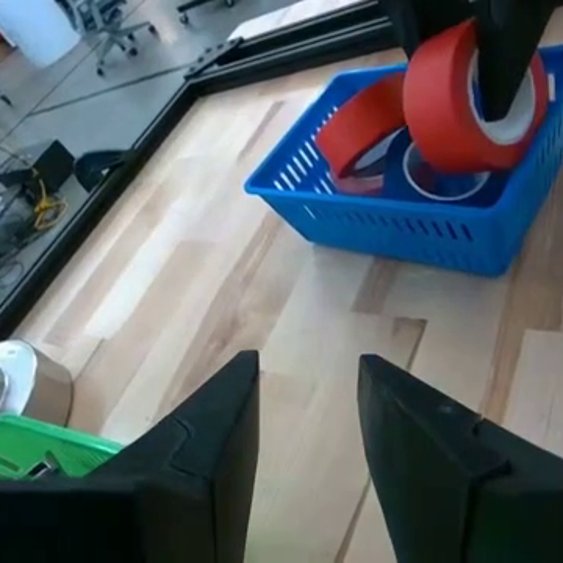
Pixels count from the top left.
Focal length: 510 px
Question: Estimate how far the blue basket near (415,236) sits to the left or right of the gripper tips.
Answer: 6.3 cm to the right to line up with the blue basket near (415,236).

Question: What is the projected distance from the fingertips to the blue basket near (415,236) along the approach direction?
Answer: The blue basket near (415,236) is 14.2 cm ahead.

